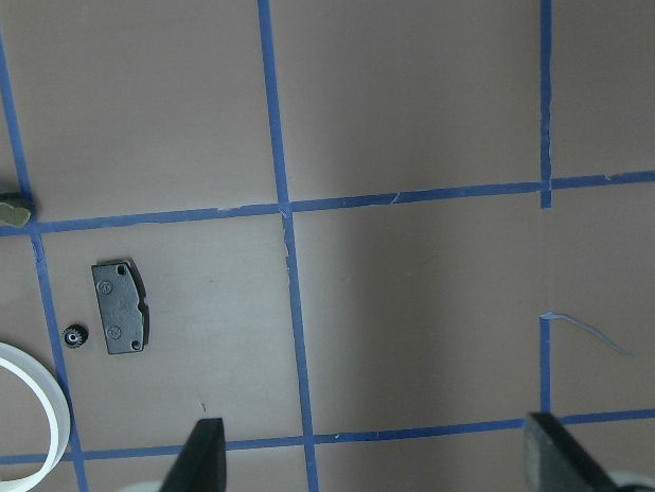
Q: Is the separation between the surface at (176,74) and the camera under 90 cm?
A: Yes
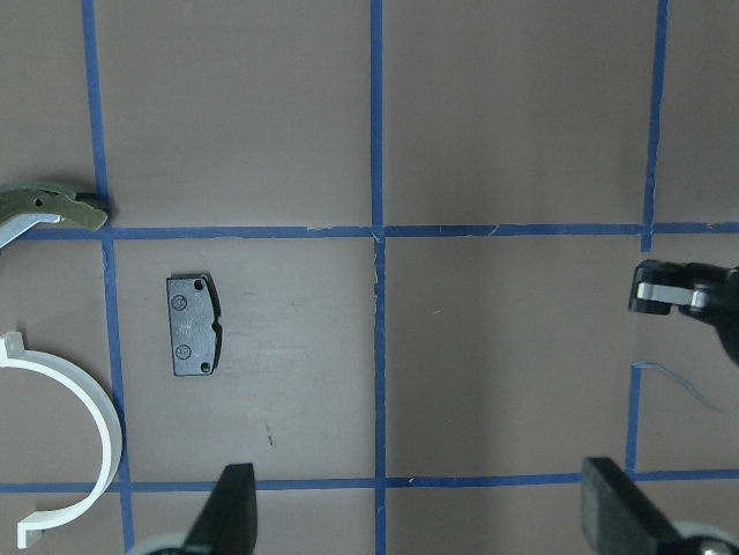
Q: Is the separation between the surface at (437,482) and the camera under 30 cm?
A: No
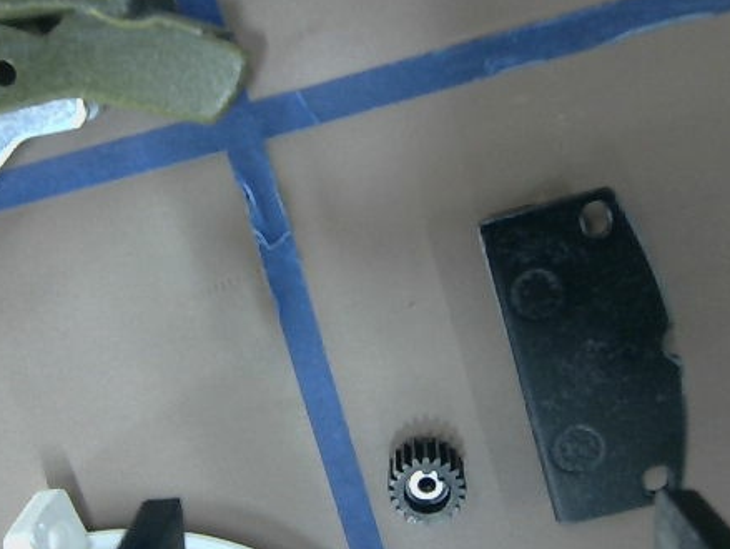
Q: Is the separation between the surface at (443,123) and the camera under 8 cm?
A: No
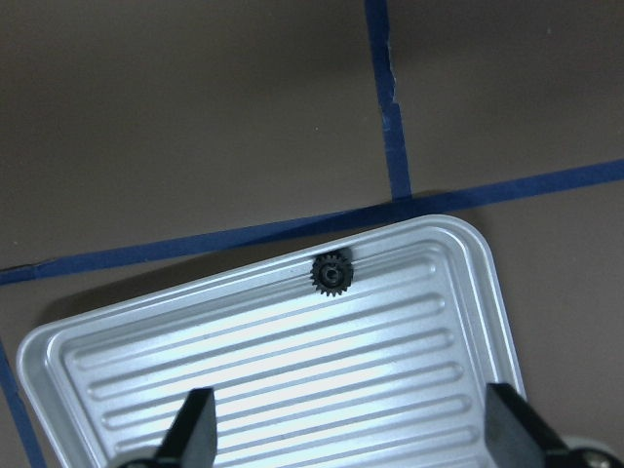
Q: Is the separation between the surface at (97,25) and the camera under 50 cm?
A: Yes
